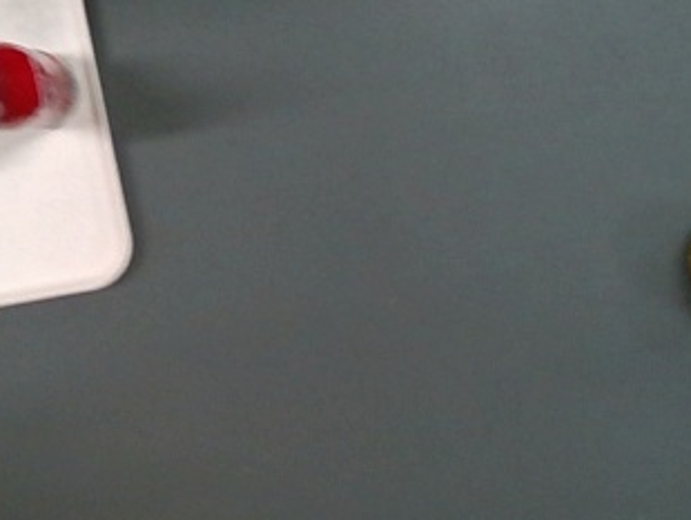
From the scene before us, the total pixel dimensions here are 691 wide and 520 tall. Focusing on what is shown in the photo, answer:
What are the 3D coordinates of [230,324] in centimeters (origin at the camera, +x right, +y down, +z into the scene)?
(-8.5, 4.7, 62.8)

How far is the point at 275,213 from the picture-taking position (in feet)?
2.03

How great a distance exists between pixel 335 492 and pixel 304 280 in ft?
0.55

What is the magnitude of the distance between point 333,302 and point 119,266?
158 millimetres

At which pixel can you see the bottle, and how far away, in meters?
[1,83], 0.433 meters

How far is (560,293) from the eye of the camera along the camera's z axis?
0.66m

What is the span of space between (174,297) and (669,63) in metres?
0.39

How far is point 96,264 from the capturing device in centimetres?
60.3

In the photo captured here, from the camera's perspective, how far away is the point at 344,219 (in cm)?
62.6

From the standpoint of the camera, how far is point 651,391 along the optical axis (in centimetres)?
68.1

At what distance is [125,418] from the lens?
629mm

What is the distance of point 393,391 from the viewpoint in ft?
2.14

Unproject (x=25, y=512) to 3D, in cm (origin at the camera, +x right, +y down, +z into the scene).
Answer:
(-24.4, 19.3, 63.1)

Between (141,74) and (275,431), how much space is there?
0.28 meters

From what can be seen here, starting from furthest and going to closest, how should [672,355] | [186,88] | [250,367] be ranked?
[672,355] > [250,367] > [186,88]

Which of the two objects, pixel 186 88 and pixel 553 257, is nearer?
pixel 186 88

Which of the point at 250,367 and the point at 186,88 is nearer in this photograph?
the point at 186,88

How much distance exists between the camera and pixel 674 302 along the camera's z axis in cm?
67.1
